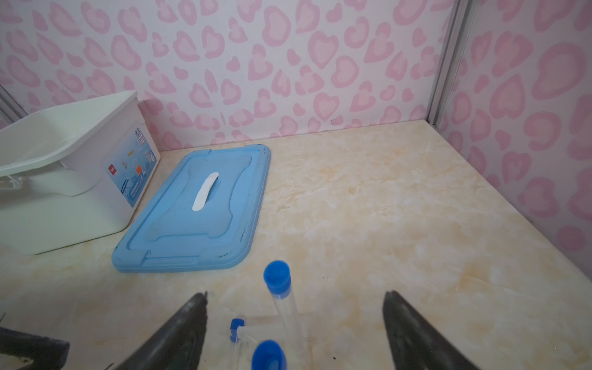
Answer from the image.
**Wider than 3 centimetres? I mean the blue lid located at <276, 274>. (Y/N)**
N

**Give me the range from the camera to the white bin. No need to be exact. Don't use digits.**
Thirty-three centimetres

**Along the viewing direction, how far away is the blue lid located at <276, 274>? No need to be exact. Don't use digits.**
Thirteen centimetres

